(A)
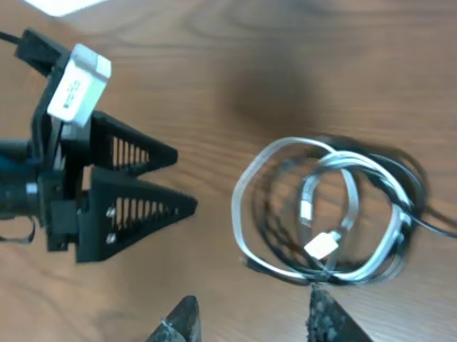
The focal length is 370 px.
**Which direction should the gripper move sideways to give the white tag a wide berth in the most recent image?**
left

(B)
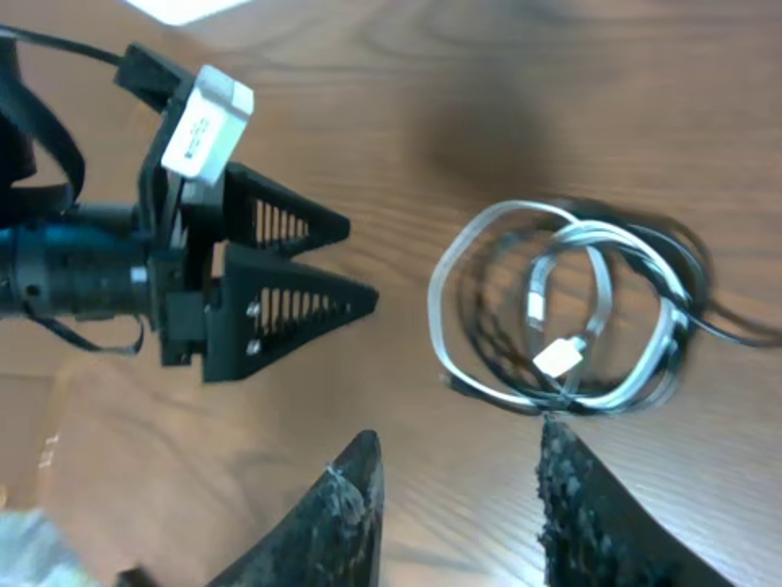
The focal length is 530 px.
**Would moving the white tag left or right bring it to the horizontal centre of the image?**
left

